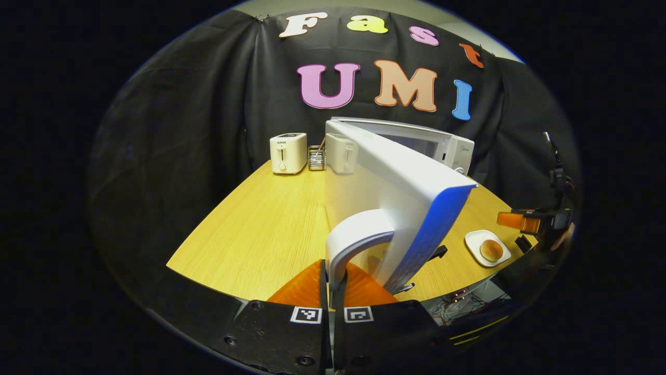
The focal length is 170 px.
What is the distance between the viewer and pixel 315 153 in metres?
0.629

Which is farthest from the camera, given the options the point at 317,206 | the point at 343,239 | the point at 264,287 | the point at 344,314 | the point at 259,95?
the point at 259,95

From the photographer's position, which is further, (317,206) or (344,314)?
(317,206)

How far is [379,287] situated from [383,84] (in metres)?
0.855

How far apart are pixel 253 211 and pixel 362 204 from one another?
0.333m

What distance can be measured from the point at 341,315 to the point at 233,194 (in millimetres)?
509

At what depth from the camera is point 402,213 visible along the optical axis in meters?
0.081

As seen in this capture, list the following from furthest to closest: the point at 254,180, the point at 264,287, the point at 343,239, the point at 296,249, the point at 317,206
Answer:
the point at 254,180, the point at 317,206, the point at 296,249, the point at 264,287, the point at 343,239

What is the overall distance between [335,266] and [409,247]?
4.6cm

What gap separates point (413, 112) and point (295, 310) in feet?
2.975

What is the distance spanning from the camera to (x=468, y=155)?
0.326 meters

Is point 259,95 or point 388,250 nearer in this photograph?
point 388,250

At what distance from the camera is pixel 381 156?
10.1cm

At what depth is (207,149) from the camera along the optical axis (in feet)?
1.744

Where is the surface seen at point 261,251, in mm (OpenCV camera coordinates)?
(-130, 126, 268)

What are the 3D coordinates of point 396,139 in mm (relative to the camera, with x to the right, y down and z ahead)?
(143, -130, 337)

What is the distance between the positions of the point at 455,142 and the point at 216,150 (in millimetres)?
865

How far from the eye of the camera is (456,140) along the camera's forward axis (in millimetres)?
306

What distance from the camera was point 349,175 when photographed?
0.173m

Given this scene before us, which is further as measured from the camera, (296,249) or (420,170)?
(296,249)

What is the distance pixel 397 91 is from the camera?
62.3cm

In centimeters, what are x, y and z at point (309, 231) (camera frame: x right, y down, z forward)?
(-4.6, 9.5, 32.9)

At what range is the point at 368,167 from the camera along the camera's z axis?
12.3cm
